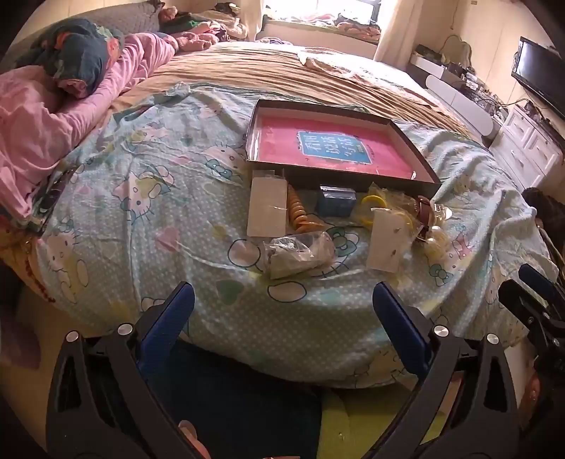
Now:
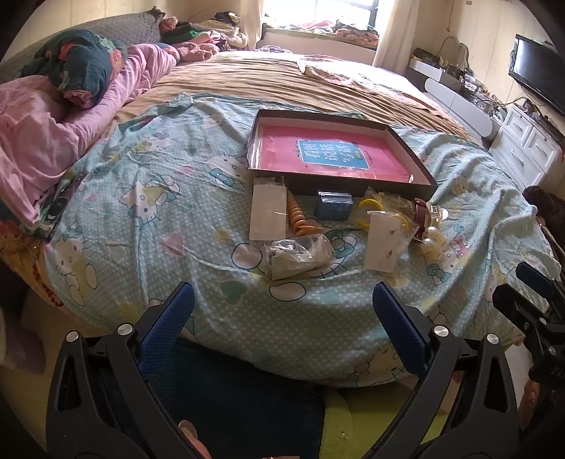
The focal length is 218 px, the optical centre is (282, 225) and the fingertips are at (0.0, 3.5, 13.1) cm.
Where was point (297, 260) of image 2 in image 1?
[298, 259]
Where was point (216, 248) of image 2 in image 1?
[212, 244]
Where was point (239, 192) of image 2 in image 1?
[237, 184]
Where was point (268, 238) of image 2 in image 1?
[266, 234]
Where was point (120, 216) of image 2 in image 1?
[112, 210]
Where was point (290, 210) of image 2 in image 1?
[290, 205]
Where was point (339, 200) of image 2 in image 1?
[342, 195]
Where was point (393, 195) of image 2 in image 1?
[397, 192]
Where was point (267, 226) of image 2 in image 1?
[266, 222]
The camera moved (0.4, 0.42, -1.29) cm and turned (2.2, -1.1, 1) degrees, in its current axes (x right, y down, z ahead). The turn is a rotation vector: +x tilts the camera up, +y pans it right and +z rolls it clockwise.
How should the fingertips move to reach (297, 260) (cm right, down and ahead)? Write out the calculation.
Match in image 1: (298, 259)
Lens distortion: small
Without the rotation = (298, 259) rotated by (-2.2, 1.1, -1) degrees = (303, 267)
Shift in y = 267 − 260 = 7 px, too small to triangulate
Depth ≈ 20.0 cm
Right of the camera = (x − centre x) × depth / focal length = (297 − 282) × 20.0 / 218 = 1.4 cm
Down from the camera = (y − centre y) × depth / focal length = (260 − 225) × 20.0 / 218 = 3.2 cm
Offset = (right, down, depth) − fingertips = (1.4, 3.2, 20.0) − (0.0, 3.5, 13.1) = (1.4, -0.3, 6.9) cm
Between the fingers? no
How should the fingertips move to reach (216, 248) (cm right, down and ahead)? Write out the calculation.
Match in image 1: (212, 244)
Lens distortion: small
Without the rotation = (212, 244) rotated by (-2.2, 1.1, -1) degrees = (217, 254)
Shift in y = 254 − 248 = 6 px, too small to triangulate
Depth ≈ 23.2 cm
Right of the camera ≈ -7.2 cm
Down from the camera ≈ 2.5 cm
Offset = (right, down, depth) − fingertips = (-7.2, 2.5, 23.2) − (0.0, 3.5, 13.1) = (-7.2, -1.0, 10.1) cm
Between the fingers? no
